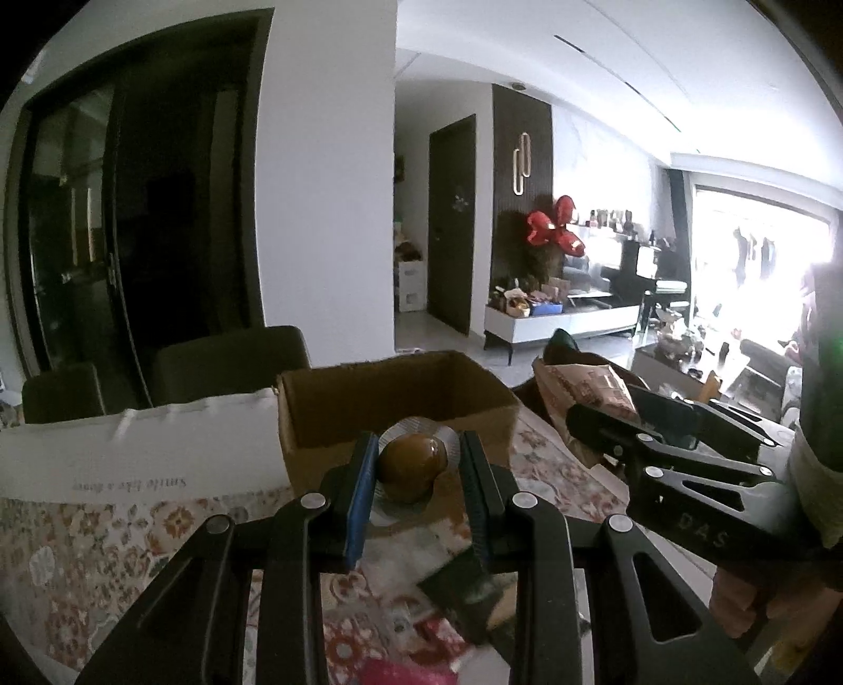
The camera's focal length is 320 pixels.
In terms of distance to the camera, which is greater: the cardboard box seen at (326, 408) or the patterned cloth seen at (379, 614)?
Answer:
cardboard box
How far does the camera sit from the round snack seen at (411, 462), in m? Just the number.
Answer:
0.110
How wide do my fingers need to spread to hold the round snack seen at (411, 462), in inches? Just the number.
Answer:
0.8
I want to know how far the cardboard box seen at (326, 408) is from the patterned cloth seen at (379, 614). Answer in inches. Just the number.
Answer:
9.9
